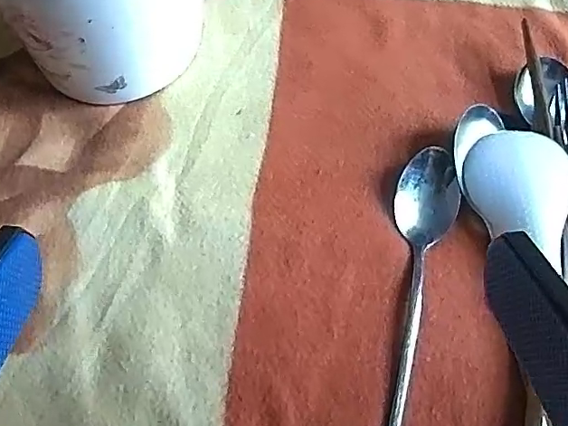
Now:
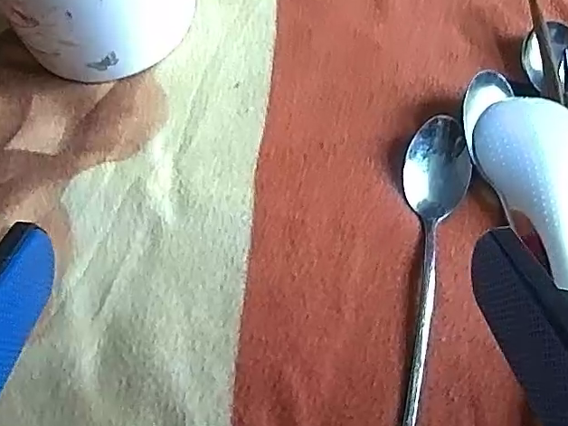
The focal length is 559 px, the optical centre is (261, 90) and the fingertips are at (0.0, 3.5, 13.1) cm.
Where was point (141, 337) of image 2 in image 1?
[139, 347]
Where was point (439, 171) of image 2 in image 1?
[429, 200]
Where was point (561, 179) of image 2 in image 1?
[546, 210]
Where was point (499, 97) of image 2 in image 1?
[490, 130]
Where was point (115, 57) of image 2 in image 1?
[123, 81]
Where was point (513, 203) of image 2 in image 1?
[499, 231]
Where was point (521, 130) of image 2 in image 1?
[510, 162]
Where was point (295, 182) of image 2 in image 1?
[291, 206]
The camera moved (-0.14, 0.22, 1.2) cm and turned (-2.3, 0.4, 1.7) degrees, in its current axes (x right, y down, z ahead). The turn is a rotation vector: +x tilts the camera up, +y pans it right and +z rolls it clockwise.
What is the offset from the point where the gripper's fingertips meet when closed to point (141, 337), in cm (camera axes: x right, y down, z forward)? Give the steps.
Match in image 1: (139, 347)
Lens distortion: too large to triangulate
Depth by eye: about 19.0 cm
Right of the camera: about -4.4 cm
Down from the camera: about 9.2 cm
From the fingertips = (right, down, depth) - fingertips = (-4.4, 9.2, 19.0) - (0.0, 3.5, 13.1) = (-4.4, 5.7, 5.9) cm
Would closing now pinch that exact spot? no
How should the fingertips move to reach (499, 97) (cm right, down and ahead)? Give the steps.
Match in image 1: (490, 130)
Lens distortion: too large to triangulate
Depth by eye: about 23.7 cm
Right of the camera: about 10.8 cm
Down from the camera: about 0.3 cm
From the fingertips = (right, down, depth) - fingertips = (10.8, 0.3, 23.7) - (0.0, 3.5, 13.1) = (10.8, -3.2, 10.6) cm
Would closing now pinch that exact spot? no
